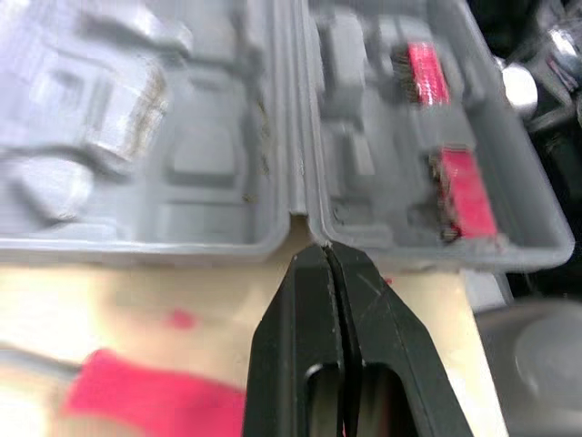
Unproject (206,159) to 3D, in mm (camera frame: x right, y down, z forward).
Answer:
(-38, -26, 153)

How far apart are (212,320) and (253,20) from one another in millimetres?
159

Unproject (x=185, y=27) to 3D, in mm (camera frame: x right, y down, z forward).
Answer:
(-57, -101, 186)

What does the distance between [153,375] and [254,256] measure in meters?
0.05

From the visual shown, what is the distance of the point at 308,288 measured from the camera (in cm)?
7.2

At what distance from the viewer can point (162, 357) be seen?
0.12 meters

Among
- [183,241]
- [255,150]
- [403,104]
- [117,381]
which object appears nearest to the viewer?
[117,381]

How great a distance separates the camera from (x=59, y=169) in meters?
0.13

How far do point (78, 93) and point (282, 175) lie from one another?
9.7 cm

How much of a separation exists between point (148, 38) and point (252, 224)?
0.11 metres

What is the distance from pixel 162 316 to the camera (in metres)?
0.12

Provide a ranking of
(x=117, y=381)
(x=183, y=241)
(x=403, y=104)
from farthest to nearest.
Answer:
1. (x=403, y=104)
2. (x=183, y=241)
3. (x=117, y=381)

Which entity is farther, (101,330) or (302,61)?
(302,61)

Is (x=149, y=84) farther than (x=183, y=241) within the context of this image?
Yes

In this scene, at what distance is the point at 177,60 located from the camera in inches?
6.92

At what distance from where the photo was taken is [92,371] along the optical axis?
10.9 cm

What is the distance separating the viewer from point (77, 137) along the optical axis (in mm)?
141

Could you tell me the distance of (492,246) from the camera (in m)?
0.15

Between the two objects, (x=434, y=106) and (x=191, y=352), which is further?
(x=434, y=106)

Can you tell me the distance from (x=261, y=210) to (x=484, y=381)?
11.2cm

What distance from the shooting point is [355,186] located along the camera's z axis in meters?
0.16

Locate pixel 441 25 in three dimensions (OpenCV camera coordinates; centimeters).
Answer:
(9.7, -12.7, 23.3)

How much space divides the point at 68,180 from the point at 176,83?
2.72 inches
